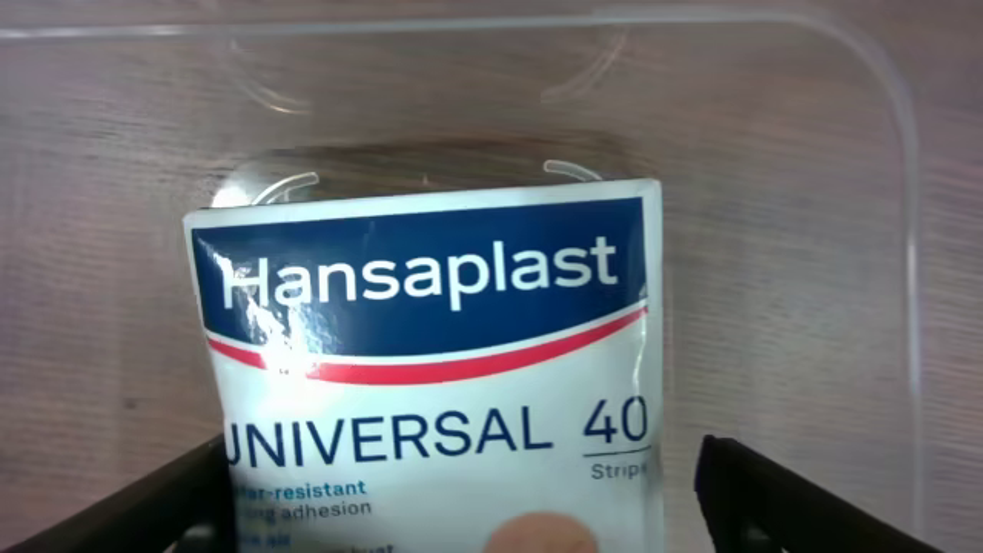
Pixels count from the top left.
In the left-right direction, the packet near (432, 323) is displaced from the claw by 0.8 cm left.
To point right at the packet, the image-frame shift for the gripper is up.
